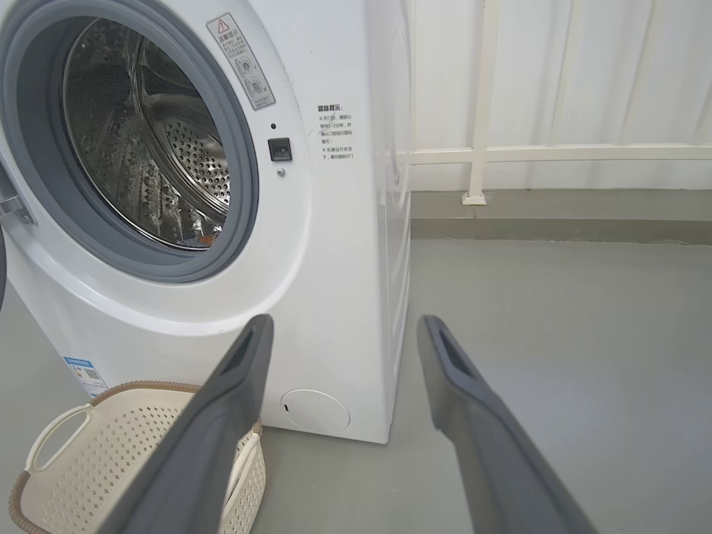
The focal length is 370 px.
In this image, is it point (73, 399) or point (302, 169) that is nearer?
point (302, 169)

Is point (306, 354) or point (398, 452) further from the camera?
point (398, 452)

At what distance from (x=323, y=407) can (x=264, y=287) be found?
19.7 cm

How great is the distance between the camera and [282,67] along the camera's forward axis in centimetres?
29.6

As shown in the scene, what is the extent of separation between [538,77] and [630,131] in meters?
0.279

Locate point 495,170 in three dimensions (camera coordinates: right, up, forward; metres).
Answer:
(0.416, 0.289, 1.123)

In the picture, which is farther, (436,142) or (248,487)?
(436,142)

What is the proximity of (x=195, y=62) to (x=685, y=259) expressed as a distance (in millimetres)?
1114

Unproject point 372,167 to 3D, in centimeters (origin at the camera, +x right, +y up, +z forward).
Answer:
(1.4, 8.7, 31.9)

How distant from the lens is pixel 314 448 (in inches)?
21.76

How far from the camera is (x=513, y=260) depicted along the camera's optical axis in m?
0.961

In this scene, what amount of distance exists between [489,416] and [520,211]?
1.062 meters

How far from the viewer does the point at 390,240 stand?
1.416ft

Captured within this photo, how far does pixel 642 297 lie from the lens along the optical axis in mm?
796

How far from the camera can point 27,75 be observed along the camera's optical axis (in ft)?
1.153

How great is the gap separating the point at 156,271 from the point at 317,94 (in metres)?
0.316

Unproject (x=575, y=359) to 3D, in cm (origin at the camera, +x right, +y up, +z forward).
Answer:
(38.7, -16.3, 66.8)

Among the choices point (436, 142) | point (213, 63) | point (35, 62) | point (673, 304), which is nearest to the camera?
point (213, 63)

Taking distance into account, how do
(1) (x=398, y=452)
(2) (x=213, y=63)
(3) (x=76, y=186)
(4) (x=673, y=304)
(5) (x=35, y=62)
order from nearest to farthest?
(2) (x=213, y=63)
(5) (x=35, y=62)
(3) (x=76, y=186)
(1) (x=398, y=452)
(4) (x=673, y=304)

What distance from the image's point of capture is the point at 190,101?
631 mm

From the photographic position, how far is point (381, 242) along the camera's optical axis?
368 millimetres

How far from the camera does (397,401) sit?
0.614 meters

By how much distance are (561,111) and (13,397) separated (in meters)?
1.434
